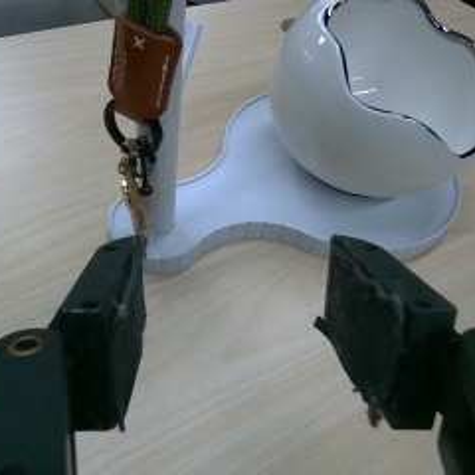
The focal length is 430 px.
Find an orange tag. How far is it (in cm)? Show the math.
Location: (145, 52)
Opposite edges: (112, 66), (173, 73)
Apparent size = sqrt((173 - 112)**2 + (73 - 66)**2) = 61 px
Actual size ~ 2.2 cm
Distance = focal length * actual size / apparent size = 430 * 2.2 / 61 = 15.5 cm
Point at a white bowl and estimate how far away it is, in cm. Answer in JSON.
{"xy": [380, 92], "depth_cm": 30.2}
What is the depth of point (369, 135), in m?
0.216
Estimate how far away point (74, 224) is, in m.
0.259
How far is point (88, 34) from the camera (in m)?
0.405
